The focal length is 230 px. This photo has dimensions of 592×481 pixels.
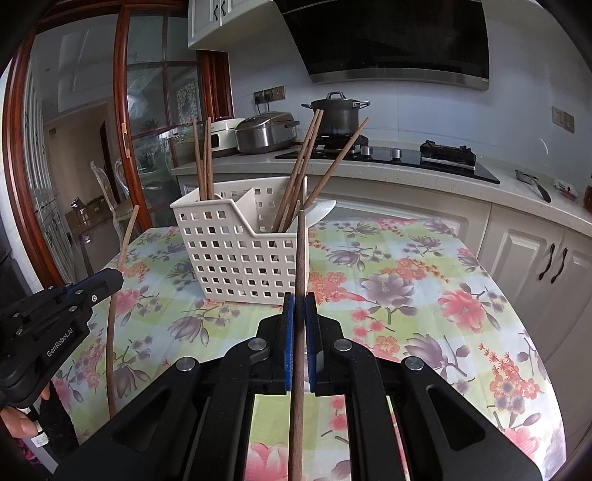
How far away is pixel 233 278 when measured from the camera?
10.72 inches

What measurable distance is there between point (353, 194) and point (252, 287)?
51.3 centimetres

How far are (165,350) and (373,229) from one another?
16.84 inches

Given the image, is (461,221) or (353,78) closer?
(461,221)

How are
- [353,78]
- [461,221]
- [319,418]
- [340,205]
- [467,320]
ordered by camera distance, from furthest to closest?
1. [353,78]
2. [340,205]
3. [461,221]
4. [467,320]
5. [319,418]

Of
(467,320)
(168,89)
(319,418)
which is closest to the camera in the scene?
(319,418)

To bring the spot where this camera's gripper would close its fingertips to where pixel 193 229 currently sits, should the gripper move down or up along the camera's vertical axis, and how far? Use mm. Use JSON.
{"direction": "up", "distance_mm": 54}

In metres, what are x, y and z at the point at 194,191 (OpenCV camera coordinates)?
(-0.136, -0.070, 0.275)

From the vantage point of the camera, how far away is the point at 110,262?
429 mm

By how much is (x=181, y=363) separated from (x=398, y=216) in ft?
2.224

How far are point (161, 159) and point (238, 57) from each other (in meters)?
0.927

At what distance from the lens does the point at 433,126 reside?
86.0 centimetres

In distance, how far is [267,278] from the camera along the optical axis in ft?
0.862

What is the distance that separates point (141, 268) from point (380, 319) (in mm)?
450

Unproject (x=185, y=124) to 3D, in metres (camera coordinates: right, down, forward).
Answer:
(-0.796, -0.855, 1.323)

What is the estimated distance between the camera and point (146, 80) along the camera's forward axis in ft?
3.068

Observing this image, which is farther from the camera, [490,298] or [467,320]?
[490,298]

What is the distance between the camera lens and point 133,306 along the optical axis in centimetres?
29.4

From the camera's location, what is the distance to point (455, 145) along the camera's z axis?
2.751 ft

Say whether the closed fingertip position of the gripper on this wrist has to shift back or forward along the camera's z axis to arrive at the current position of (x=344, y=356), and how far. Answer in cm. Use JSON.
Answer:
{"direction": "back", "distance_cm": 5.9}

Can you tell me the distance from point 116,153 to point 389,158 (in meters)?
4.756

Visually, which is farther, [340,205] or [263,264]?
[340,205]

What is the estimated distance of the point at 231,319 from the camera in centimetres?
27.4

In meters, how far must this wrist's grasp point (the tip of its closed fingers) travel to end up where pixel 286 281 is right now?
0.132

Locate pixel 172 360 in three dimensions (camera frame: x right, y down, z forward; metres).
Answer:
(-0.146, 0.135, 0.214)

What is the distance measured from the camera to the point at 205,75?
4.084 ft

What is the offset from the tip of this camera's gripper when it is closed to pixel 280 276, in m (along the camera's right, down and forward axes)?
(-0.021, 0.000, 0.129)
